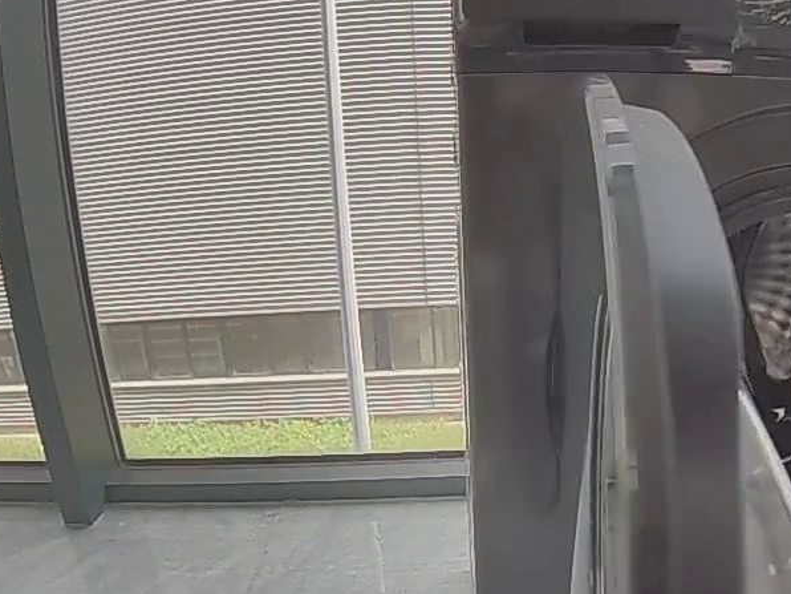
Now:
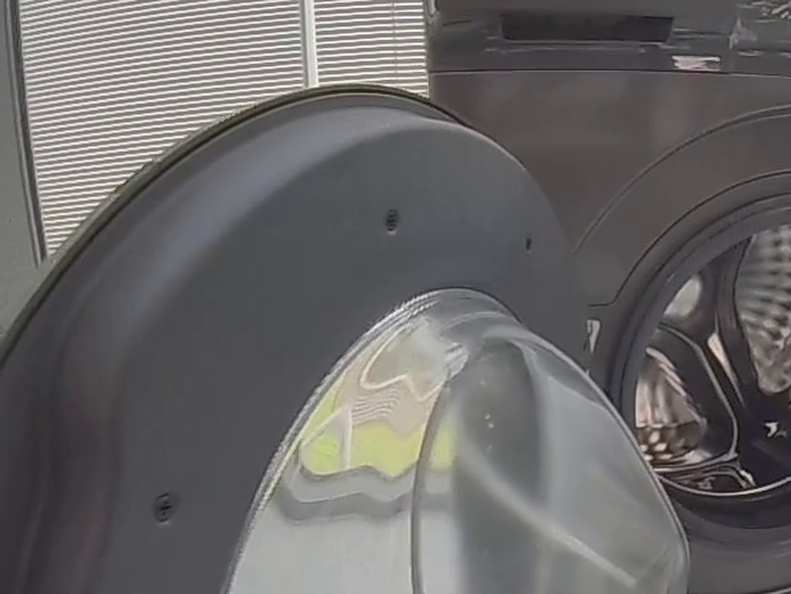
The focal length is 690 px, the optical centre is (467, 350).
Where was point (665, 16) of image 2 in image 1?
[672, 23]
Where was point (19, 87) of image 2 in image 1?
[49, 81]
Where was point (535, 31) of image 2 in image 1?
[552, 36]
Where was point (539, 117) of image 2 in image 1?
[555, 116]
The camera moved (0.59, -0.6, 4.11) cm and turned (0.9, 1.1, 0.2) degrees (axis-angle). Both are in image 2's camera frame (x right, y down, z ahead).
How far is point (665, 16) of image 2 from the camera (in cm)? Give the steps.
Same point in image 1: (672, 23)
Lens distortion: too large to triangulate
Depth by eye ≈ 43.7 cm
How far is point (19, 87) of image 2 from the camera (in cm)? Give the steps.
Same point in image 1: (49, 81)
Lens distortion: too large to triangulate
Depth by eye ≈ 101.9 cm
